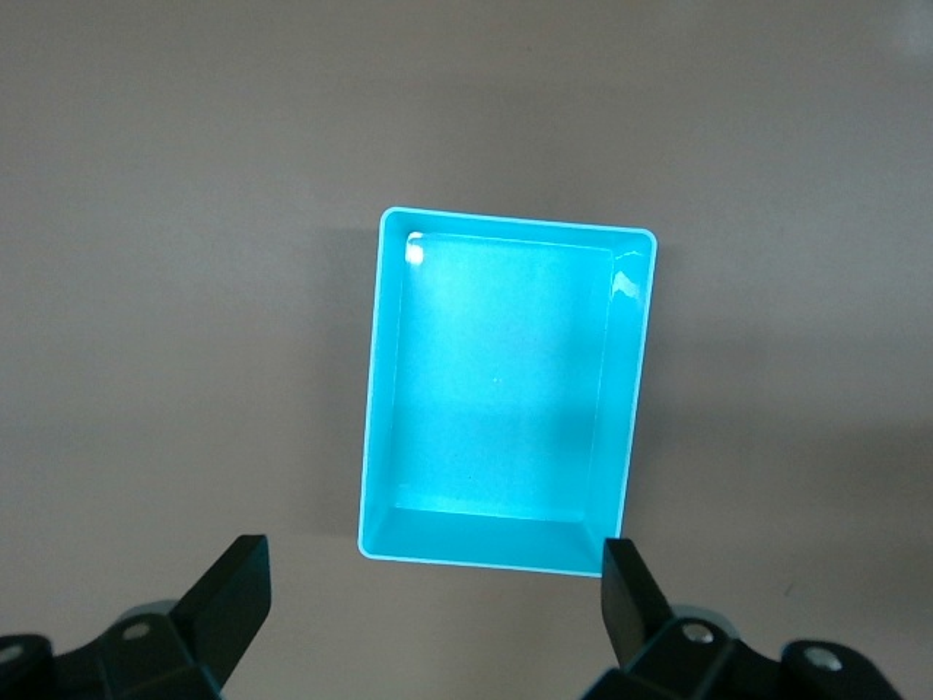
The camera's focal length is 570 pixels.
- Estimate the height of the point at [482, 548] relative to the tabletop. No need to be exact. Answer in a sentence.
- Its height is 7 cm.
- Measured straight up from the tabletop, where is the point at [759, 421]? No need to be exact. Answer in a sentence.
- It's 0 cm up.
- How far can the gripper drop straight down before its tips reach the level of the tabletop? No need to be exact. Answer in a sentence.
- The drop is 44 cm.
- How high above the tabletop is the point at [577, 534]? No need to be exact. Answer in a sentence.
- Its height is 3 cm.
